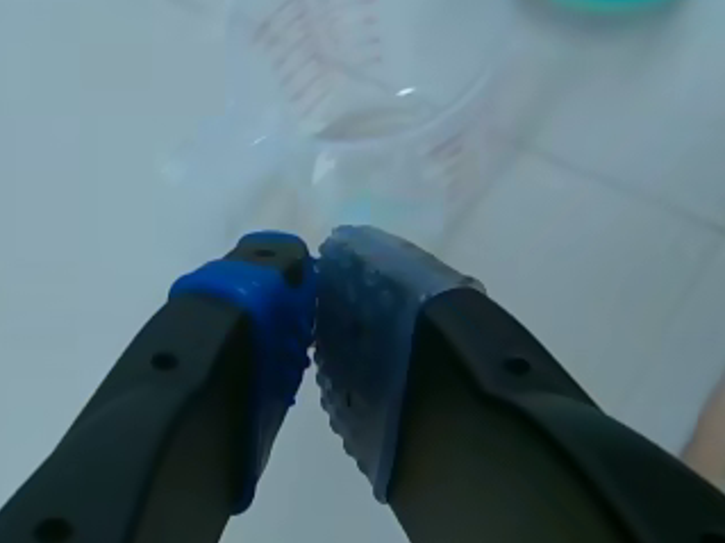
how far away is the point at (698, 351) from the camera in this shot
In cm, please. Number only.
31.1
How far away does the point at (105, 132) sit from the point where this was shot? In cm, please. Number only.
39.2
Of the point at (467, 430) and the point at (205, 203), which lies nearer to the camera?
point at (467, 430)
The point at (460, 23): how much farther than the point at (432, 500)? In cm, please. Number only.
29.0
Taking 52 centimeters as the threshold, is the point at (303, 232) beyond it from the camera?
nope
